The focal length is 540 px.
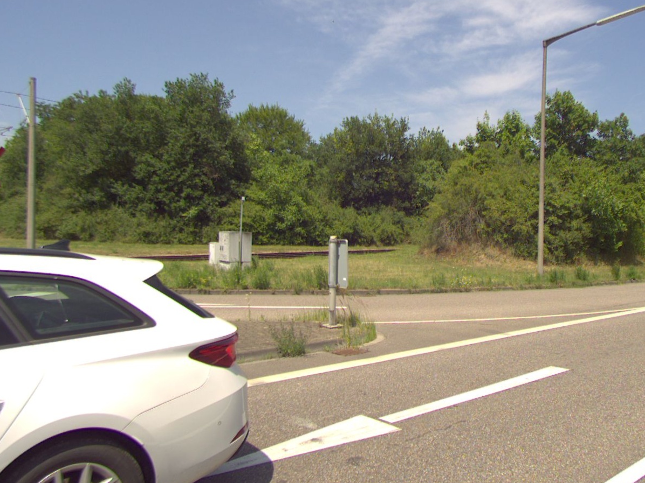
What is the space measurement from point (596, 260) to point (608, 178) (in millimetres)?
4027

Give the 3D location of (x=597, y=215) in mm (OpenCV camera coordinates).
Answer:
(13806, -1266, 25860)

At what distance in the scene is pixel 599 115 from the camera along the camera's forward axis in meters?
30.1

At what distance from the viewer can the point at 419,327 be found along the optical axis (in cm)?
930

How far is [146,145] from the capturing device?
43892 millimetres

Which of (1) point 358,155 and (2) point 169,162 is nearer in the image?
(2) point 169,162

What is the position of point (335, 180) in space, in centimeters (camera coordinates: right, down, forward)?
(144, -608, 5530)

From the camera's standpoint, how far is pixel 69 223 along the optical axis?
1577 inches

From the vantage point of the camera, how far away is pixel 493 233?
26.6 m

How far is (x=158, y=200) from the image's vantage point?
135 feet

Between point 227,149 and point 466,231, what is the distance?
2180 centimetres

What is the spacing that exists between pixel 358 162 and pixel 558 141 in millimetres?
25261

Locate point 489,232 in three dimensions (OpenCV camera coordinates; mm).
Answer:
(8702, -465, 27141)

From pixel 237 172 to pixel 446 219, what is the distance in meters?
23.2

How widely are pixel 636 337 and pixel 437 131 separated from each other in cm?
5546

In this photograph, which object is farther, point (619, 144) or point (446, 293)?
point (619, 144)

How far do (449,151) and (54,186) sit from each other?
42.2 metres

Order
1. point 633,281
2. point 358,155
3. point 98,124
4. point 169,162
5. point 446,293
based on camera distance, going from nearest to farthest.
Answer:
point 446,293 → point 633,281 → point 169,162 → point 98,124 → point 358,155

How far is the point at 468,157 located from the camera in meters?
30.4

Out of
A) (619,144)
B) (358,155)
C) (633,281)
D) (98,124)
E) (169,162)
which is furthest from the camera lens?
(358,155)

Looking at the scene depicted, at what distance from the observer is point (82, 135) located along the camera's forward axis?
143ft

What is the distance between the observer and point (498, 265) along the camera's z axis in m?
24.3
